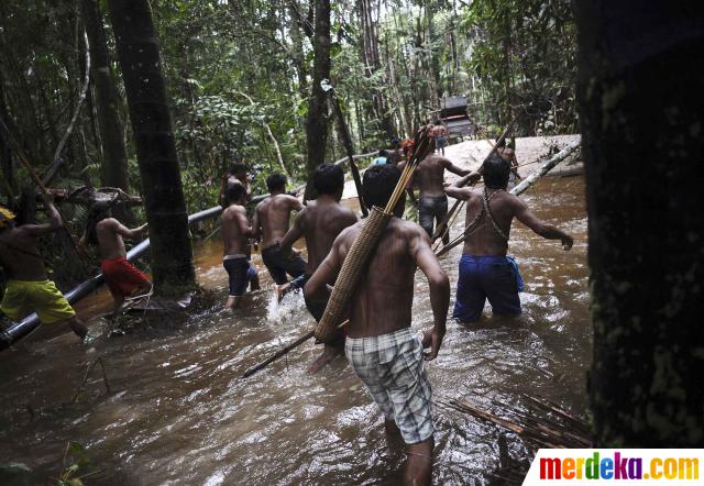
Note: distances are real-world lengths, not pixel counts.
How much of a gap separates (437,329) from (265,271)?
682 centimetres

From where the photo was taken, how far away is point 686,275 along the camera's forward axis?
0.95m

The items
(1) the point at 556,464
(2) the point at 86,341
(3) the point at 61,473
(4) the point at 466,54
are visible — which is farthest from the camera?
(4) the point at 466,54

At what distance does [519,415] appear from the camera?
230 centimetres

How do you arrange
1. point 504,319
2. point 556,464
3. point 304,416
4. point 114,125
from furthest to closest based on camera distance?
point 114,125
point 504,319
point 304,416
point 556,464

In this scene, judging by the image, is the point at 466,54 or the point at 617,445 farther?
the point at 466,54

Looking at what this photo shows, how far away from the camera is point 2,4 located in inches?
358

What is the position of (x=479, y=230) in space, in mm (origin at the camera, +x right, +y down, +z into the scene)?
(1124, -112, 4246)

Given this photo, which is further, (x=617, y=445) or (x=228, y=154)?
(x=228, y=154)

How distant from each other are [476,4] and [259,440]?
19.1 feet

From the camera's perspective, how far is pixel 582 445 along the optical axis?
189 centimetres

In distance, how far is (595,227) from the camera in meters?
1.08

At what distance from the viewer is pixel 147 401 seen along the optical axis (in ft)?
13.1

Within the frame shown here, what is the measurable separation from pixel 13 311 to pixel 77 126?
602 cm

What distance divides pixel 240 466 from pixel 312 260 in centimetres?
181

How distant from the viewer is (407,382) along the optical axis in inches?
94.4

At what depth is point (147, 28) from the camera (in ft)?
17.4

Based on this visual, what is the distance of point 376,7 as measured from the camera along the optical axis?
20.9m

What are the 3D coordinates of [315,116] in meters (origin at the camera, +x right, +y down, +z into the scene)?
(-0.46, -1.59, 6.00)

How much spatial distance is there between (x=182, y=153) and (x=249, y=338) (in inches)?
402

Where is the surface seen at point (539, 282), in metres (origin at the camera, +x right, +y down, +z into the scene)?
(2.27, 0.47, 5.82)

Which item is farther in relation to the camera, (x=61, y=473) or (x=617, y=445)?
(x=61, y=473)

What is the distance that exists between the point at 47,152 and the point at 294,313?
23.8 feet
